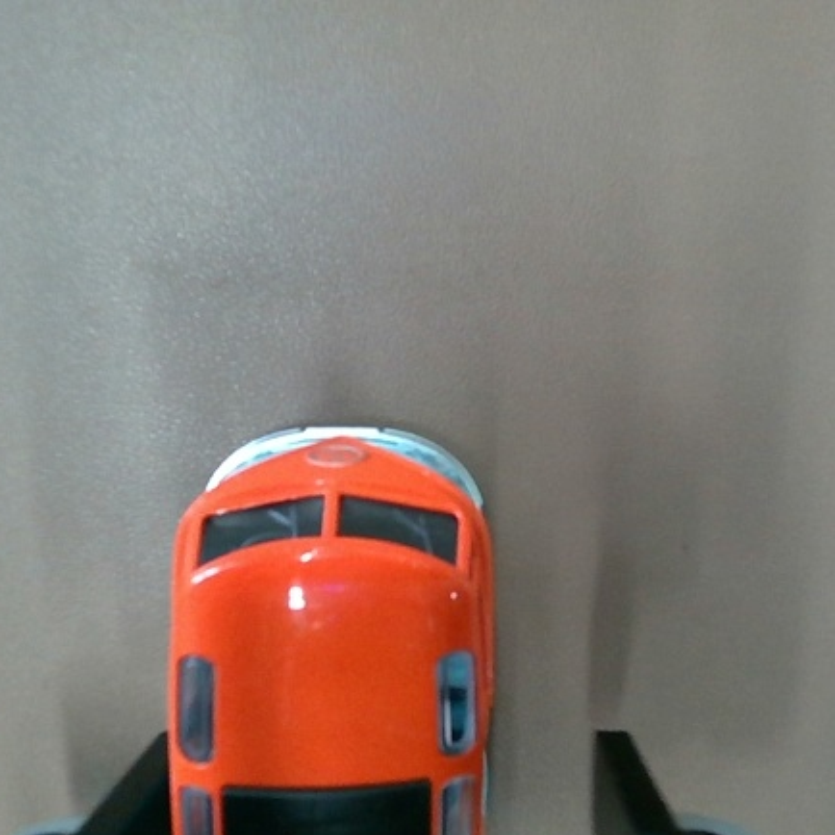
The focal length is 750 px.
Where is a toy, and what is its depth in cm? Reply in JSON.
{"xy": [331, 682], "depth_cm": 10.0}
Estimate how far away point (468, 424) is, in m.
0.145
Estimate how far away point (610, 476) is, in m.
0.149
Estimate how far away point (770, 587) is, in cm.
15.4
